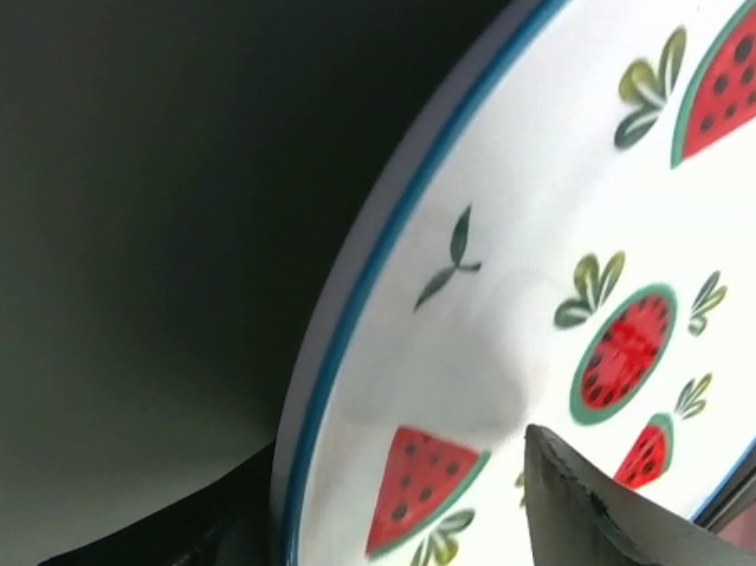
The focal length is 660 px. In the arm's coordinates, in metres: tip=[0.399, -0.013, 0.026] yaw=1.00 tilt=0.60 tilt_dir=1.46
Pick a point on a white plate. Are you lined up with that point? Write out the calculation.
White plate: at (664, 143)
Where the gripper would land if it went straight down: (410, 443)
Offset right in the image ≈ 0.055 m
Offset up in the image ≈ 0.060 m
Image right, in the arm's axes = (cos(yaw), sin(yaw)) = (cos(1.00), sin(1.00)) = (0.540, 0.841)
Image up, in the arm's axes = (-sin(yaw), cos(yaw)) = (-0.841, 0.540)
Move = offset right × image right + offset up × image up = 0.055 × (0.540, 0.841) + 0.060 × (-0.841, 0.540) = (-0.021, 0.079) m
New position = tip + move = (0.399, -0.013) + (-0.021, 0.079) = (0.378, 0.066) m
Length of the move = √((-0.021)² + 0.079²) = 0.082 m
Lined up (within 0.02 m)? 0.082 ≥ 0.02, so no
